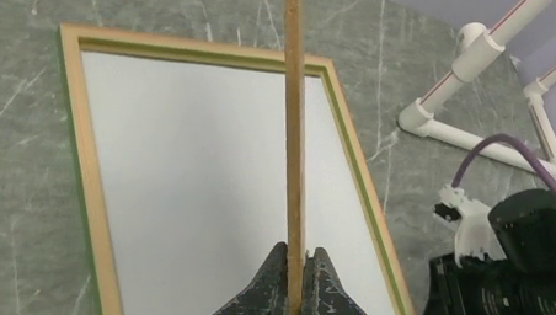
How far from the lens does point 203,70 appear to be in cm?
62.5

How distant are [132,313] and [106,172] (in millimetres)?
133

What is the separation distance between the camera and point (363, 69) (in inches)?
30.64

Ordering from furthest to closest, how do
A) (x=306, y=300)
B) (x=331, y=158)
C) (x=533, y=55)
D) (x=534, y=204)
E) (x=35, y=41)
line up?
(x=533, y=55) → (x=331, y=158) → (x=35, y=41) → (x=534, y=204) → (x=306, y=300)

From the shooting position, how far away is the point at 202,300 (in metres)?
0.49

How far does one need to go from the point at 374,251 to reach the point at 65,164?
1.134 feet

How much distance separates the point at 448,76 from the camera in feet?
2.22

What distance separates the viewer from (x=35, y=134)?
1.639 feet

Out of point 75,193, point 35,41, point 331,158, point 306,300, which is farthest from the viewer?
point 331,158

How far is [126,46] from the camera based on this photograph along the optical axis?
58.2 cm

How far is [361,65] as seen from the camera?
0.78 m

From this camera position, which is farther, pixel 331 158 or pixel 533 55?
pixel 533 55

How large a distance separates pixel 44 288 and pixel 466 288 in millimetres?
378

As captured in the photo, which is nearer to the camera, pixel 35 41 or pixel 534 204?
pixel 534 204

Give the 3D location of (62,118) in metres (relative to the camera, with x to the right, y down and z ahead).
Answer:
(-0.200, -0.035, 0.518)

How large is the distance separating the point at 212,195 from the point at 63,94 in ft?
0.56

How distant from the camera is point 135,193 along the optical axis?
0.52 meters

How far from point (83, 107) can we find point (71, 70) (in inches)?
1.60

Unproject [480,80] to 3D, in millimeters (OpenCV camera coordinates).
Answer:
(363, -137, 932)

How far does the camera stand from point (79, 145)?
50.6cm

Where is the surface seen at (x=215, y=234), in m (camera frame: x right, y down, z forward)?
(-0.061, 0.078, 0.535)

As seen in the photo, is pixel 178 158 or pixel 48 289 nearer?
pixel 48 289

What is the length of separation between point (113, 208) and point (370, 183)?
0.31 metres
